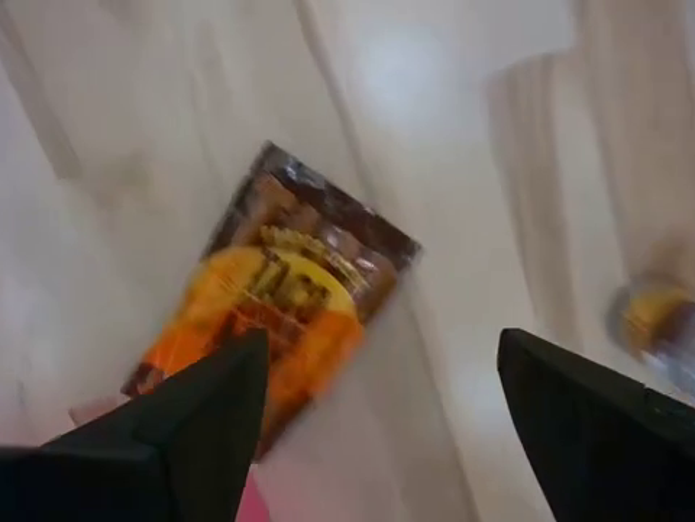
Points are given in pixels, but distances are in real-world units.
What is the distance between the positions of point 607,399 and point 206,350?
0.529 ft

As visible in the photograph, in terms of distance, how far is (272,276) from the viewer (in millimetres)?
200

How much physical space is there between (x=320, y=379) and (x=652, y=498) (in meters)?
0.158

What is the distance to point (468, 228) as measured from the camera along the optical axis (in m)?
0.207

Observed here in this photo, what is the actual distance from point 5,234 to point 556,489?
0.224 meters

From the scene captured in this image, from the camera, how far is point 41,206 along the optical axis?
0.645 feet

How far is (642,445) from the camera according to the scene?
63 millimetres

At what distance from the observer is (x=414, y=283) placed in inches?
8.32

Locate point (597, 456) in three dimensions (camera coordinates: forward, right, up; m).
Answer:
(0.072, 0.038, -0.030)

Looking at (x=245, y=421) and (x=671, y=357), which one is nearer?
(x=245, y=421)

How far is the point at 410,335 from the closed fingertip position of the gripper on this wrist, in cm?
11.0

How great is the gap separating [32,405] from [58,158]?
0.378 ft

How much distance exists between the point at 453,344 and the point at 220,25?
16.9cm

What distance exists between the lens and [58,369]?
212mm

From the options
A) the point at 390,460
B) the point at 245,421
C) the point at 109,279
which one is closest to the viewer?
the point at 245,421

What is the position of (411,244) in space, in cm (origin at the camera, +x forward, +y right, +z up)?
(20.7, 2.8, 0.7)

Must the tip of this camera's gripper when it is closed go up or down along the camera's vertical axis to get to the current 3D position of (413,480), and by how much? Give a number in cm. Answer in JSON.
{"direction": "down", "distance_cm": 9.0}

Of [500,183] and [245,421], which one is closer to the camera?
[245,421]

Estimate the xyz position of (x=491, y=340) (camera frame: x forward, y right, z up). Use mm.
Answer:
(219, 67, -37)

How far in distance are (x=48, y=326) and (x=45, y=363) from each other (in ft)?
0.059

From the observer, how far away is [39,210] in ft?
0.646

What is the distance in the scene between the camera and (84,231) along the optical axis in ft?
0.655

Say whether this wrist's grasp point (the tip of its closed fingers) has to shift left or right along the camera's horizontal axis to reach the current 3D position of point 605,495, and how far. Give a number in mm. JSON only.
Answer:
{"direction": "right", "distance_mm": 30}

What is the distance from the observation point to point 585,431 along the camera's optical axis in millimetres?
74

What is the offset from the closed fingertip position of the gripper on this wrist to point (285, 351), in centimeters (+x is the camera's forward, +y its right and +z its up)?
(9.4, -3.6, -1.9)

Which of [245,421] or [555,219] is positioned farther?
[555,219]

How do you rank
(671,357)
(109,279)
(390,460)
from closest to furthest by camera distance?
(671,357) → (109,279) → (390,460)
